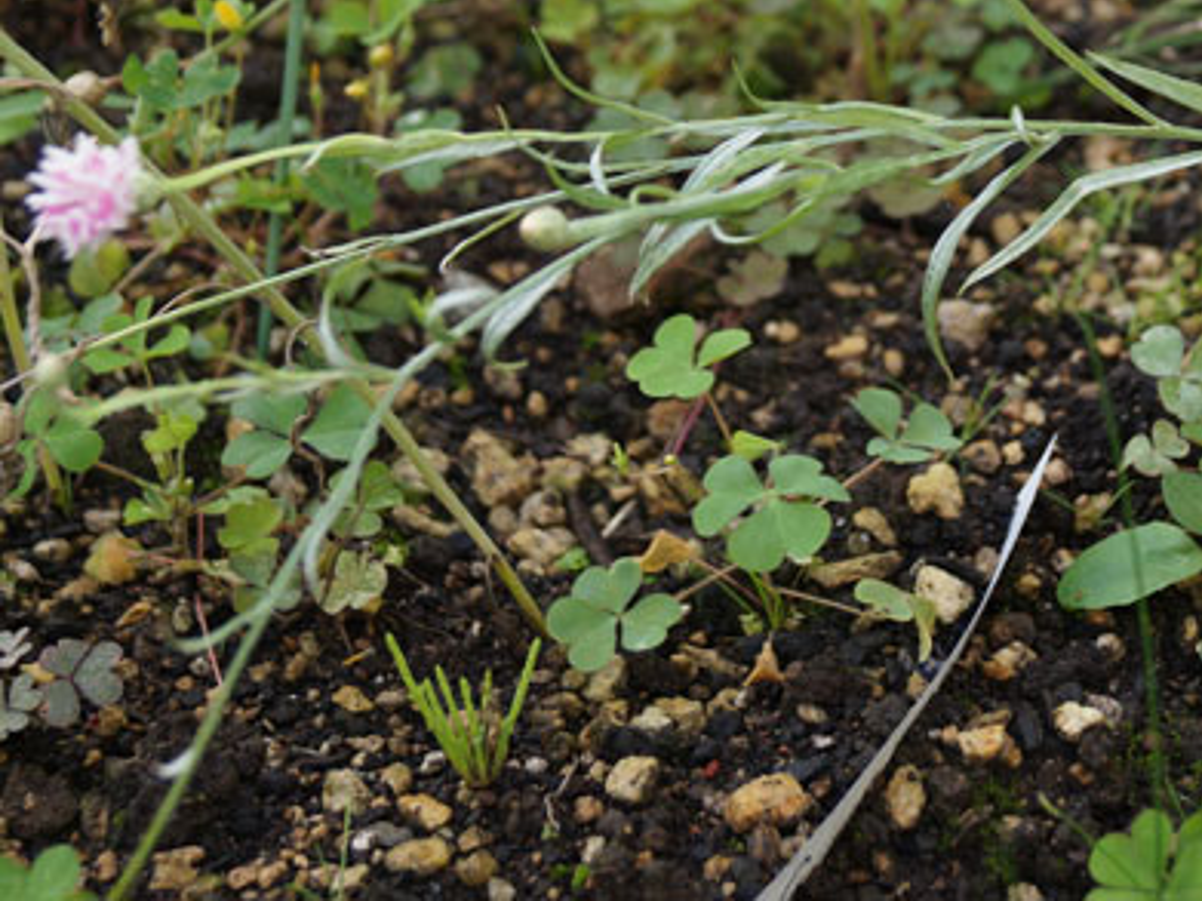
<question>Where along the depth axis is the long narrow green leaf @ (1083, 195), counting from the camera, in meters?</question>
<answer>~0.623 m</answer>
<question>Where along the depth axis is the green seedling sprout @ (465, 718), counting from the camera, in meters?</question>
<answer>~0.639 m</answer>
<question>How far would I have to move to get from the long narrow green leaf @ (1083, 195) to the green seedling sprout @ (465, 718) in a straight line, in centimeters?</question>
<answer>~19.8 cm</answer>
